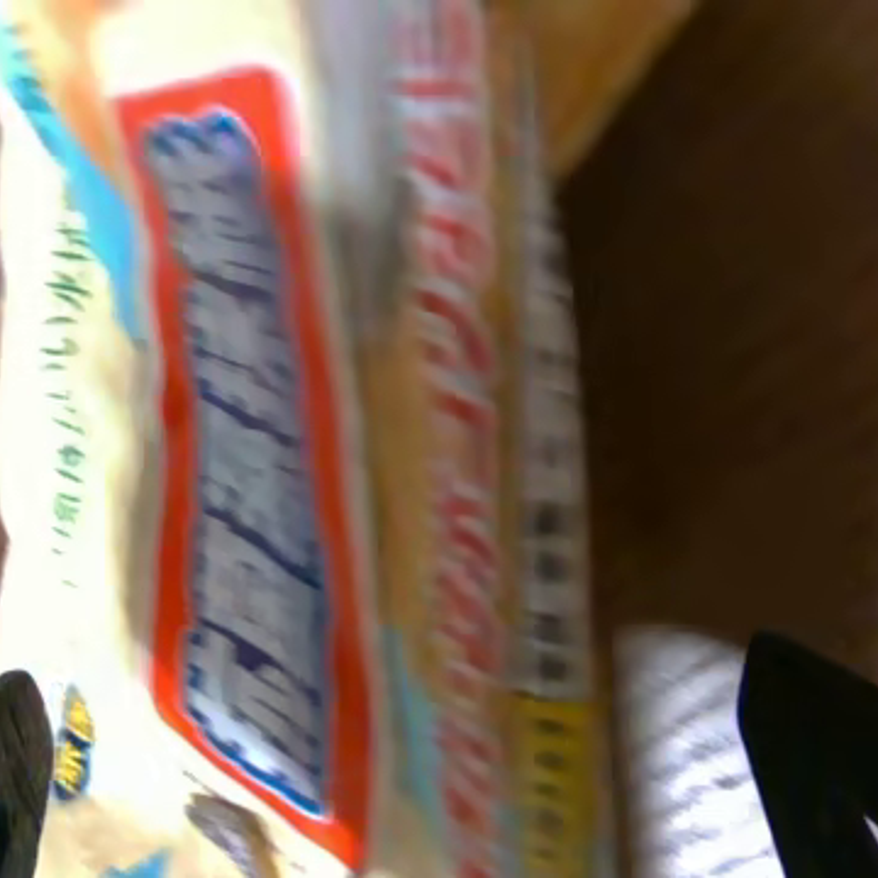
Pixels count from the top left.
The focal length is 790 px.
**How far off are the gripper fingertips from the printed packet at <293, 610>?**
Around 20 mm to the printed packet at <293, 610>.

